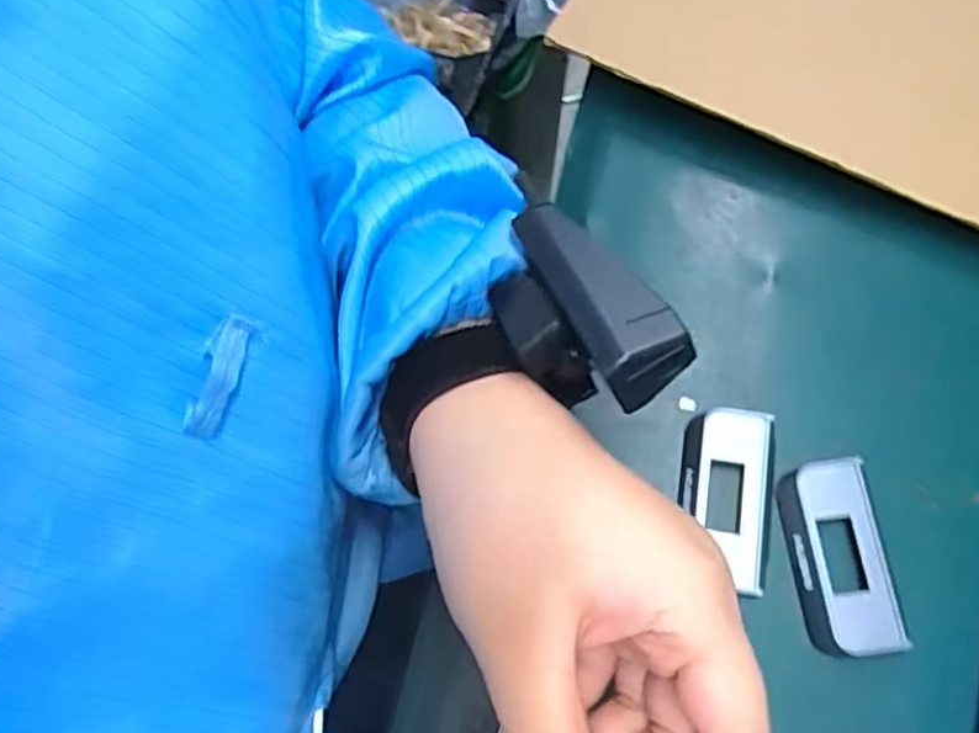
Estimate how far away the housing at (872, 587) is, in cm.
30.9
